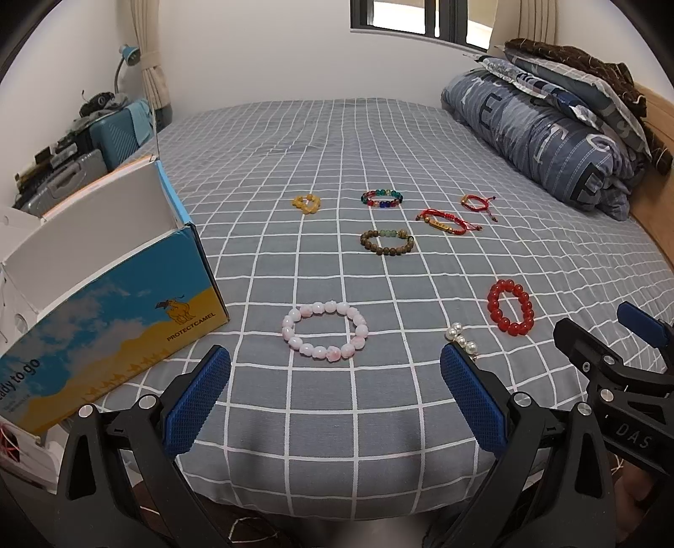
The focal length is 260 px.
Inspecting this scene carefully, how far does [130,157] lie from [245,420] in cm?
113.8

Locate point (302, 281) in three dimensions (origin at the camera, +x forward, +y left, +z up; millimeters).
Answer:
(275, 35, -4)

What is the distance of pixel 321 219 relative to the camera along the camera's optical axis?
36.1 centimetres

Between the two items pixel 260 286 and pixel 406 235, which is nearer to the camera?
pixel 260 286

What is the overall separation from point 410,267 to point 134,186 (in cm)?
38.9

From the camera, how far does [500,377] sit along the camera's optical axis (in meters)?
0.19

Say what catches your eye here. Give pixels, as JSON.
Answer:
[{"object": "pink bracelet", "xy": [324, 330]}]

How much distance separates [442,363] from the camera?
4.21 inches

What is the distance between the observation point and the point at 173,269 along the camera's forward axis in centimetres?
16.8

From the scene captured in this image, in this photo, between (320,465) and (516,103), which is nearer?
(320,465)

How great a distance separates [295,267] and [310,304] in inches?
2.22

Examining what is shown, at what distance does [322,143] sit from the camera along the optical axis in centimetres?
68.1

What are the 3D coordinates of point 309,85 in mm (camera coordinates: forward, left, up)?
(976, 120, 905)

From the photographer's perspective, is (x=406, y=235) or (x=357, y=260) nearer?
(x=357, y=260)

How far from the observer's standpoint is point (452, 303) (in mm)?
253

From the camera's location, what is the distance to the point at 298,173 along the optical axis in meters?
0.50

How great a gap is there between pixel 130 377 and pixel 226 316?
0.406 feet

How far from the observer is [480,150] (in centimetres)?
74.9
